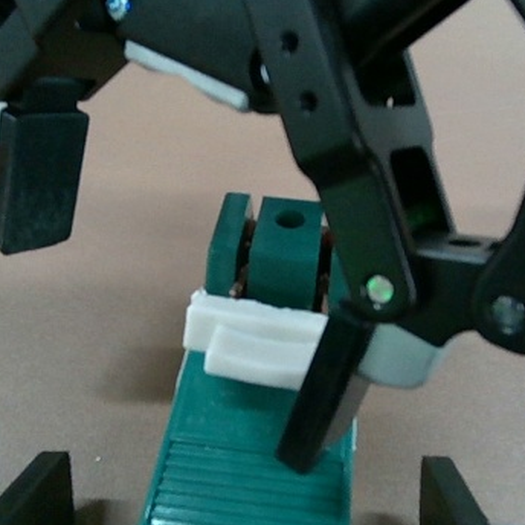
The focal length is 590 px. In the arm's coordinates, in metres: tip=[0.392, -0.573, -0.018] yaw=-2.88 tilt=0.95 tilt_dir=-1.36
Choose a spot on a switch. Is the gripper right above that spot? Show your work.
Switch: pixel (251, 490)
Where the gripper would land: (246, 489)
Error right in the picture ≈ 0.002 m
Error up in the picture ≈ -0.021 m
Picture right, in the arm's axes = (cos(yaw), sin(yaw)) = (cos(-2.88), sin(-2.88)) = (-0.966, -0.259)
Picture up, in the arm's axes = (-sin(yaw), cos(yaw)) = (0.259, -0.966)
Move = error right * picture right + error up * picture up = 0.002 * (-0.966, -0.259) + (-0.021) * (0.259, -0.966) = (-0.007, 0.020) m
New position = tip + move = (0.392, -0.573) + (-0.007, 0.020) = (0.385, -0.553) m
Distance to move = sqrt((-0.007)^2 + 0.020^2) = 0.021 m
Lined up (within 0.02 m)? 0.021 >= 0.02, so no
